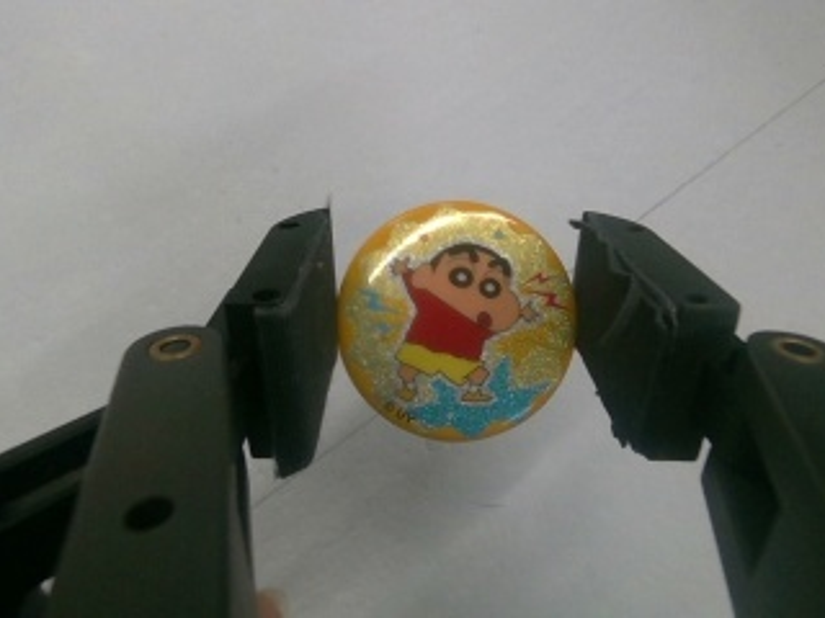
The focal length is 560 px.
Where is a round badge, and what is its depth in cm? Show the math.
Location: (457, 312)
Endpoints: (456, 202), (456, 439)
Size in pixels = 439 − 202 = 237 px
Real size ≈ 4.0 cm
Distance = focal length × real size / size in pixels = 560 × 4.0 / 237 = 9.5 cm
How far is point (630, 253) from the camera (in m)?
0.091
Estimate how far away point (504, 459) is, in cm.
14.4
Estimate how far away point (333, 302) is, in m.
0.103
